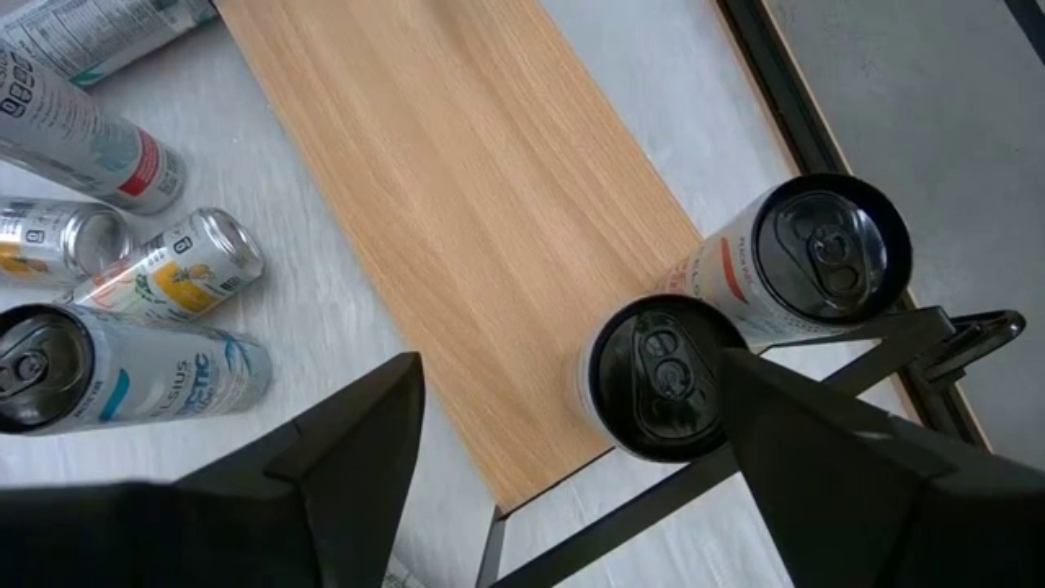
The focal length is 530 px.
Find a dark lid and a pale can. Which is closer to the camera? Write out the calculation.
Dark lid: pixel (662, 342), depth ~ 17.3 cm
Pale can: pixel (100, 368), depth ~ 22.2 cm
Compare the depths: 17.3 < 22.2
Answer: dark lid
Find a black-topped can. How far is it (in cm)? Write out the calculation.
Location: (800, 270)
Endpoints: (746, 209), (844, 332)
Apparent size = sqrt((844 - 746)**2 + (332 - 209)**2) = 157 px
Actual size ~ 5.1 cm
Depth = focal length * actual size / apparent size = 530 * 5.1 / 157 = 17.2 cm
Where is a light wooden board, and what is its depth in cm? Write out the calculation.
Location: (506, 209)
Endpoints: (361, 259), (615, 114)
Apparent size = sqrt((615 - 361)**2 + (259 - 114)**2) = 292 px
Actual size ~ 19.2 cm
Depth = focal length * actual size / apparent size = 530 * 19.2 / 292 = 34.8 cm
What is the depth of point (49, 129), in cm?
28.7
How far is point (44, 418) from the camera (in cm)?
21.4
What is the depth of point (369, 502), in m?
0.077
